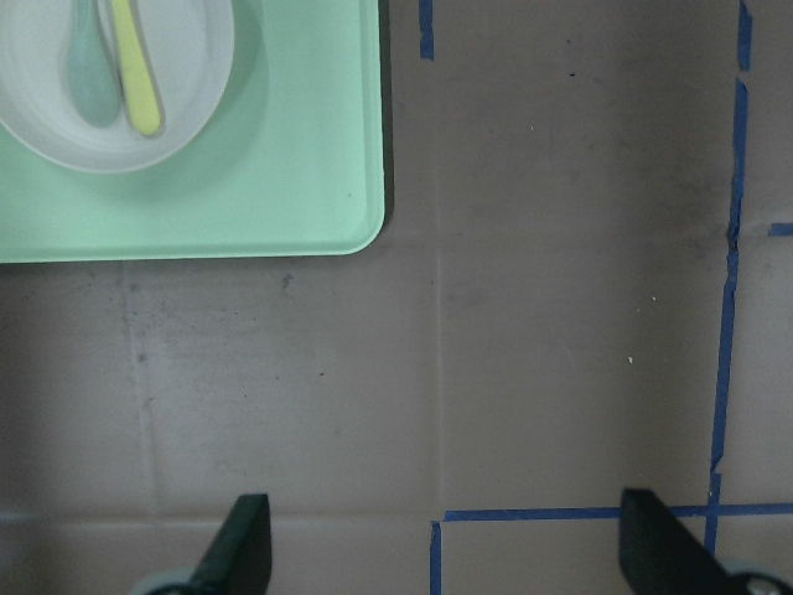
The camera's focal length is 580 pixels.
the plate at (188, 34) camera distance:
16.7 in
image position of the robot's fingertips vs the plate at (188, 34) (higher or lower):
lower
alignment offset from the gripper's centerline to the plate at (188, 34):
left by 6.7 in / up by 8.9 in
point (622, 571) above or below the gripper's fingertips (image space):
below
